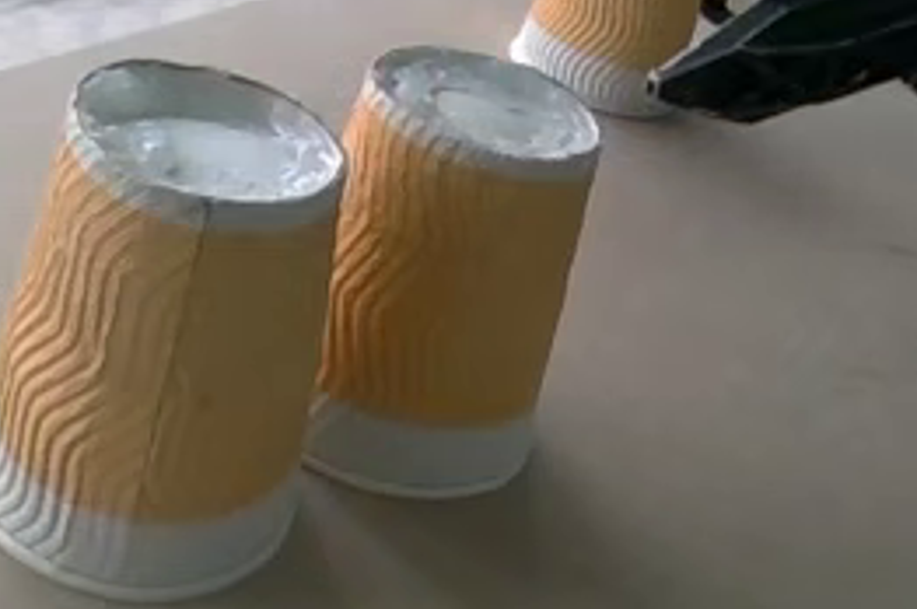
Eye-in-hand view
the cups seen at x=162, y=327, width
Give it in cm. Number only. 5.9
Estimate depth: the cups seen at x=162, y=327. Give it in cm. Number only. 24.4
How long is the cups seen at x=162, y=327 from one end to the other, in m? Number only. 0.103
